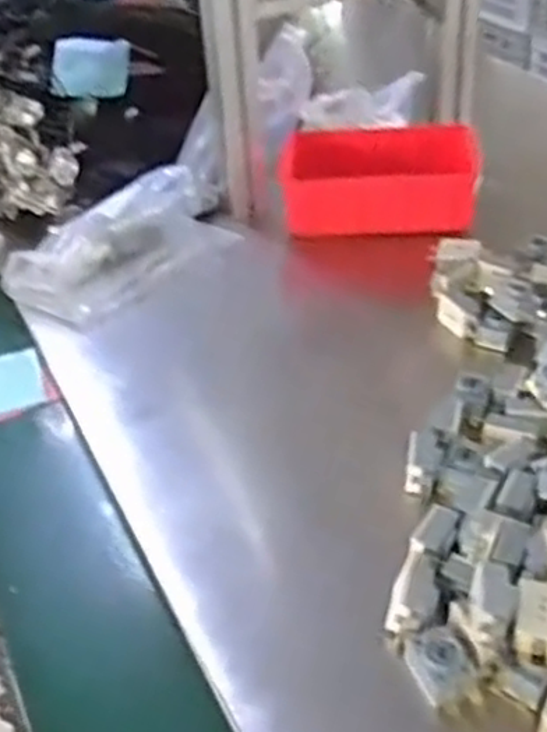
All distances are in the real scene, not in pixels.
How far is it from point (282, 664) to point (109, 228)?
58.7cm

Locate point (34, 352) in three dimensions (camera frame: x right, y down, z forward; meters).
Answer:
(-0.218, -0.011, 0.831)

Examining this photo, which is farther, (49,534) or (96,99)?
(96,99)

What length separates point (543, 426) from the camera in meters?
0.657

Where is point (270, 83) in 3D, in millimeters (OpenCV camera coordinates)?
(-4, -343, 1132)

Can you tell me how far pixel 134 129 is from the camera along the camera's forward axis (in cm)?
117.8

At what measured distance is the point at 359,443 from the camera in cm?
110.8

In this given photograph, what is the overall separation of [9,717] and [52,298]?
0.452 m

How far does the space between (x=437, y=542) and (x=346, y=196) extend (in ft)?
1.657

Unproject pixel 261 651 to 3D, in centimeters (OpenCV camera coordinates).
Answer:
(-1.5, 37.2, 116.2)

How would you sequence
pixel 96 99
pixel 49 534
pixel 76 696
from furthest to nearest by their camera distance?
pixel 96 99
pixel 49 534
pixel 76 696

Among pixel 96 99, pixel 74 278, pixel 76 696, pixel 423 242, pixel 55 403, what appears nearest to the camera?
pixel 76 696

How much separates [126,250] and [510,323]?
15.70 inches

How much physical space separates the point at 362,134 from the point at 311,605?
566 mm

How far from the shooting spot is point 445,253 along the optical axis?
88.4cm

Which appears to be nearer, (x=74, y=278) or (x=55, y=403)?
(x=55, y=403)

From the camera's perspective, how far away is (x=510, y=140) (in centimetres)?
134.3

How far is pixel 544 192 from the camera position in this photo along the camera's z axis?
1301mm

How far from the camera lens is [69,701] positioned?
53.1cm

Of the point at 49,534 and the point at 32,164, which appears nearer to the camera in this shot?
the point at 49,534

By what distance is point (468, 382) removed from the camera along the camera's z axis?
71.4cm

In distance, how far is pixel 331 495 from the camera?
3.696ft

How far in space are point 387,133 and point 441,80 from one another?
0.395ft
